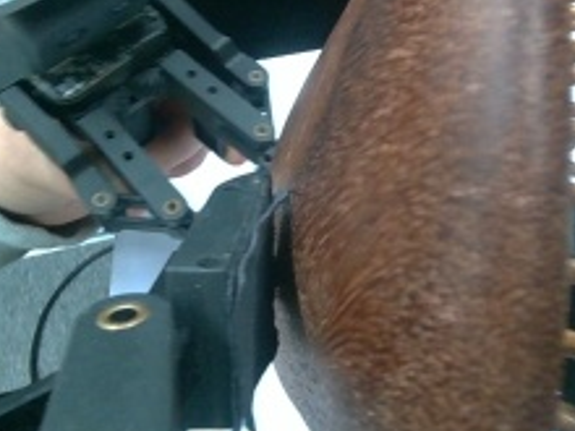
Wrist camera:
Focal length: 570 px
Camera-to-pixel x=69, y=19 range?
A) 7.0 inches B) 3.3 inches

A

is pixel x=192, y=280 more distant from the lens than pixel x=121, y=178
A) No B) Yes

A

How much distance separates the camera from pixel x=291, y=97?
A) 42.6 inches B) 26.3 inches C) 16.2 inches

C

Next: pixel x=9, y=367 or pixel x=43, y=37, which is closer to the camera?
A) pixel x=43, y=37 B) pixel x=9, y=367

A

i need the depth for pixel x=105, y=35
A) 45.0 inches B) 13.9 inches C) 7.7 inches D) 25.0 inches

C

How far off is pixel x=121, y=178 from pixel x=9, y=367?
A) 50.3 inches B) 23.5 inches

A

Say how far pixel x=291, y=97 is from pixel x=192, y=280.
A) 6.2 inches B) 4.2 inches C) 13.8 inches D) 9.2 inches

C

